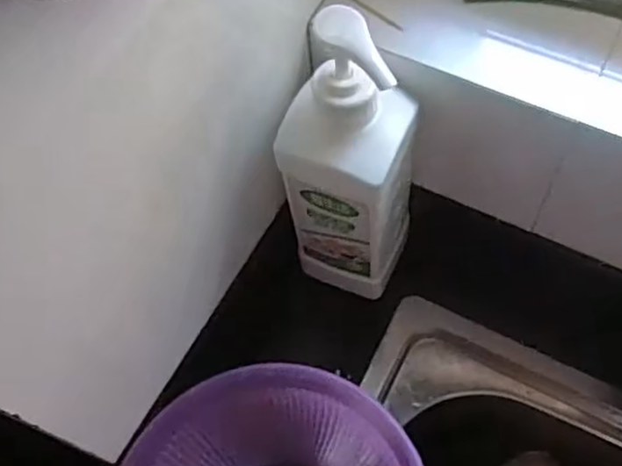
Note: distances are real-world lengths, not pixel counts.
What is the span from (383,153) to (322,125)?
0.041 m

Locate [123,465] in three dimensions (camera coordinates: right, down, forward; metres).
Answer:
(-0.122, 0.151, 0.452)

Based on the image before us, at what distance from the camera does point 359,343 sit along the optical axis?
57.4 centimetres

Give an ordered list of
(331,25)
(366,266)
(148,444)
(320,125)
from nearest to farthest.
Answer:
(331,25) → (320,125) → (148,444) → (366,266)

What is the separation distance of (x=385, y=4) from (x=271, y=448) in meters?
0.332

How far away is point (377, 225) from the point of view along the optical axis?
46.1 cm

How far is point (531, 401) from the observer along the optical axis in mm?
548

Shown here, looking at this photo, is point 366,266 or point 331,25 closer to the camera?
point 331,25

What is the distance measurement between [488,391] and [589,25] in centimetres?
30.2

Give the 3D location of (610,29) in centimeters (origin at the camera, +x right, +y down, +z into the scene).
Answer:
(18.9, -12.9, 40.7)

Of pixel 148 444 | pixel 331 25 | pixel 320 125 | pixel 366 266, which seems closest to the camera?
pixel 331 25

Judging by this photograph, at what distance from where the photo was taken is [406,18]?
431 mm

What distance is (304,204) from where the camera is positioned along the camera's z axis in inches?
18.46

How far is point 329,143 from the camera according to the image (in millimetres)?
408

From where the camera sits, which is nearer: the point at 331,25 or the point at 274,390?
the point at 331,25

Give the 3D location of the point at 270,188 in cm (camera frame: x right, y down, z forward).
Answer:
(-2.9, -3.3, 49.1)

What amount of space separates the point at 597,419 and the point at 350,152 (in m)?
0.313

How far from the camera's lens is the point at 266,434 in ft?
1.691

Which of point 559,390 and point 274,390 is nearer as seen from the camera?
point 274,390

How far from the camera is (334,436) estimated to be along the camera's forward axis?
0.518m

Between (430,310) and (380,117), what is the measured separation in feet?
0.715

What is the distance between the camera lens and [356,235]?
47.2 cm

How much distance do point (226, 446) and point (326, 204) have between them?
194 millimetres
